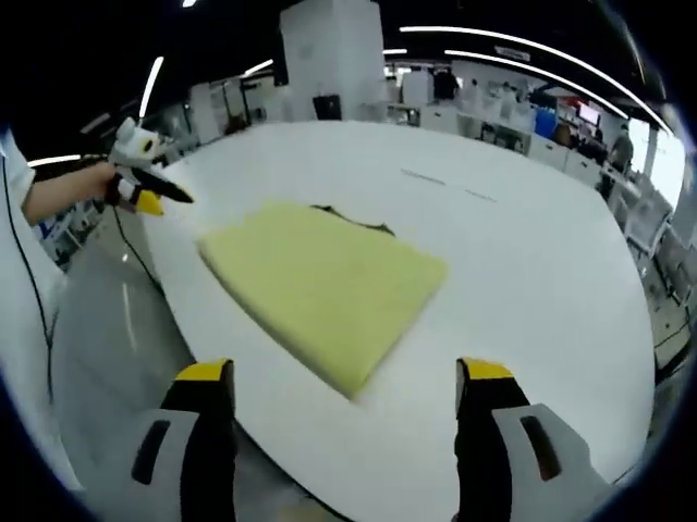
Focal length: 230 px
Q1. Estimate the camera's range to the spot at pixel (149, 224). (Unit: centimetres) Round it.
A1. 53 centimetres or so.

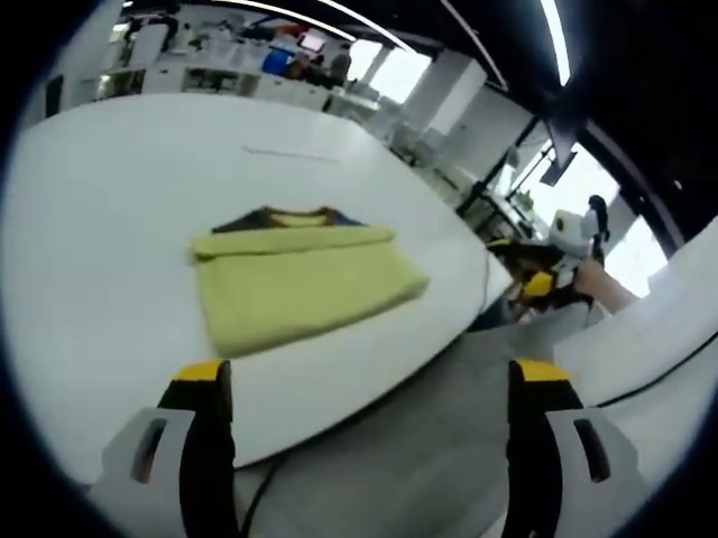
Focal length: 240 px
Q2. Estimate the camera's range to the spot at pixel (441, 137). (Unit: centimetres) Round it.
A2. 340 centimetres or so.

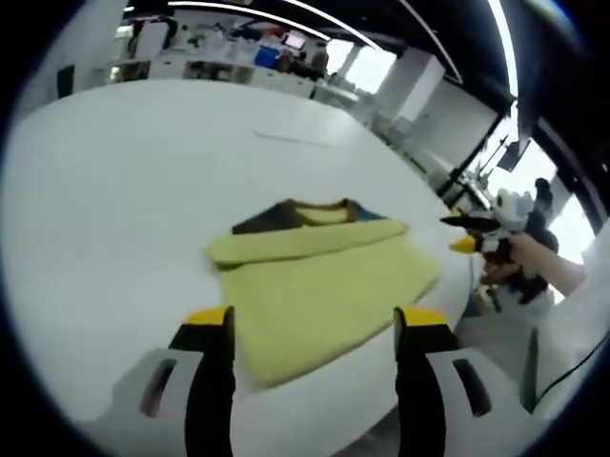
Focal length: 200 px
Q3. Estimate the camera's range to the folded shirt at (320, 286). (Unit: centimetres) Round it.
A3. 24 centimetres or so.

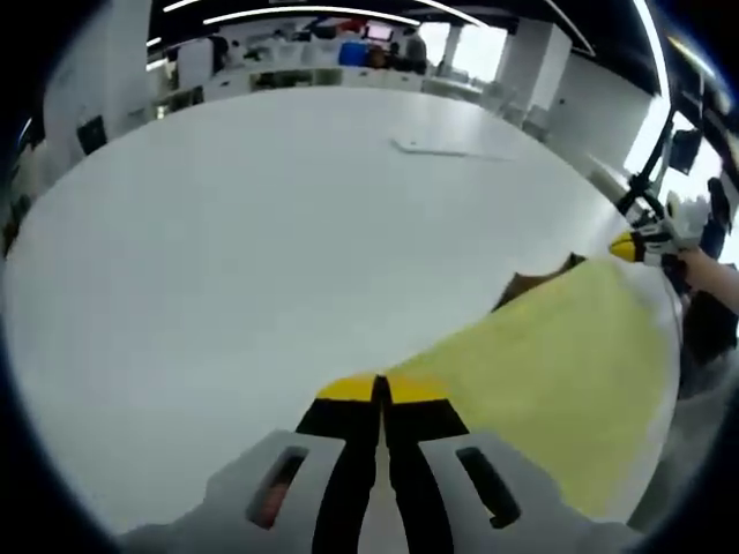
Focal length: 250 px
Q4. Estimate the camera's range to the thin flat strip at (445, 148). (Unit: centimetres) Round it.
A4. 36 centimetres or so.

